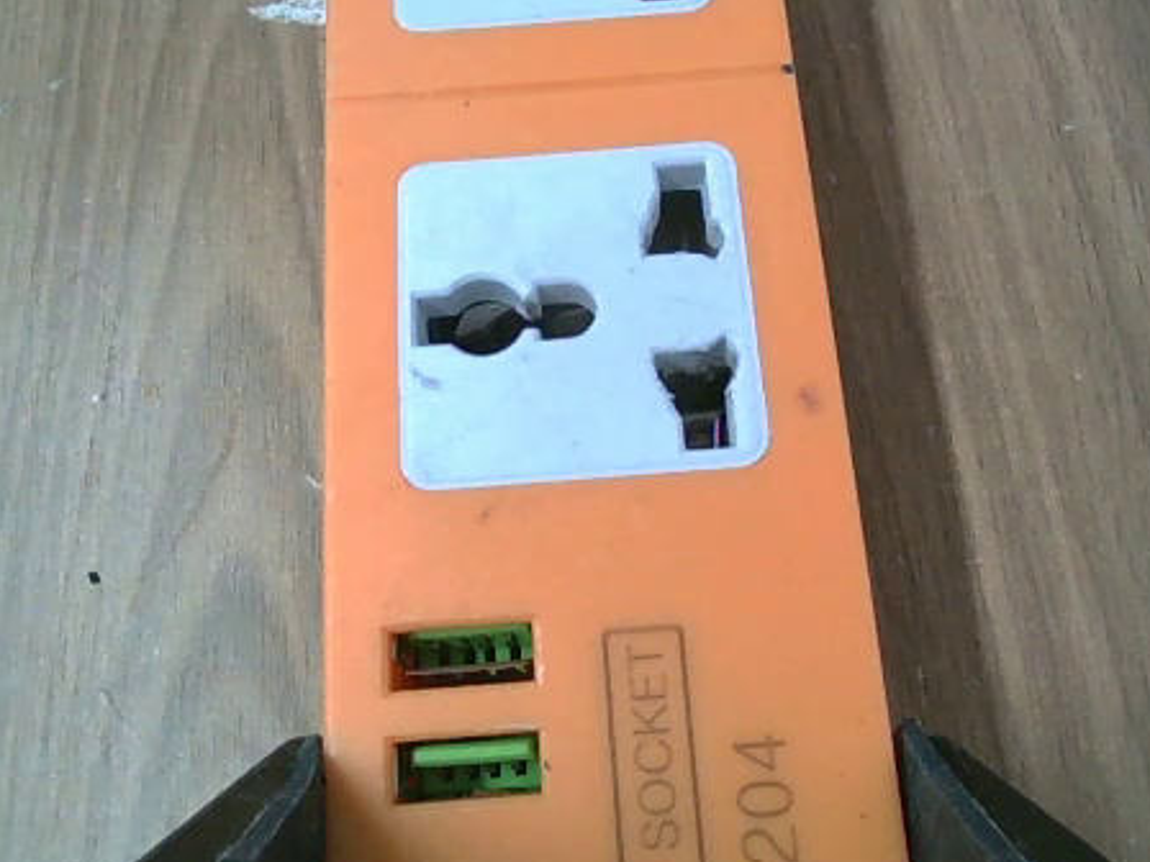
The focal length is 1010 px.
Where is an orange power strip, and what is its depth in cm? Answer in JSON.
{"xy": [617, 845], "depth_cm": 8.2}
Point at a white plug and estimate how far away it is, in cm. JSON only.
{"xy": [576, 319], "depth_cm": 9.9}
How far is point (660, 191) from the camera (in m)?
0.102
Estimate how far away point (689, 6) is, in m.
0.104
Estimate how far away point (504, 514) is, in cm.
9.0
